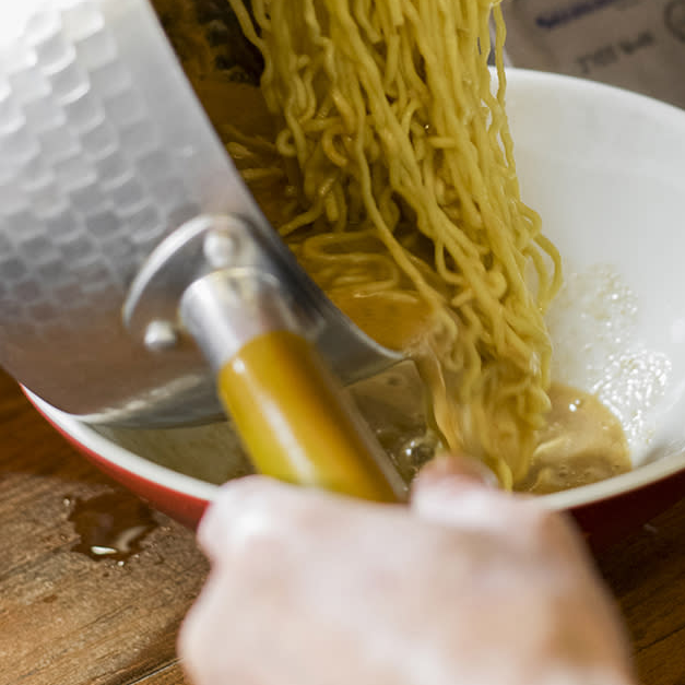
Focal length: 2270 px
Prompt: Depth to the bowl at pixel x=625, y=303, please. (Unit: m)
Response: Approximately 0.608 meters.

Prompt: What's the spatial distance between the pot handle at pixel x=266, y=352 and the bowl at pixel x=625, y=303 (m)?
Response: That's roughly 0.177 meters.

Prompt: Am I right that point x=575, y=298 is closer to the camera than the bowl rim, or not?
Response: no

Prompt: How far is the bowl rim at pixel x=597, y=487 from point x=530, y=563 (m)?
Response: Around 0.087 meters.

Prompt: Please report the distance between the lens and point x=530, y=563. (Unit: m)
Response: Estimated at 0.394 meters.

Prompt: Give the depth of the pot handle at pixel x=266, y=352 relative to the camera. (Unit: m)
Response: Estimated at 0.449 meters.

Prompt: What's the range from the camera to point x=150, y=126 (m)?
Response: 0.450 meters from the camera.

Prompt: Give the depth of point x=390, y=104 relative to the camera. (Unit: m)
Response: Estimated at 0.570 meters.

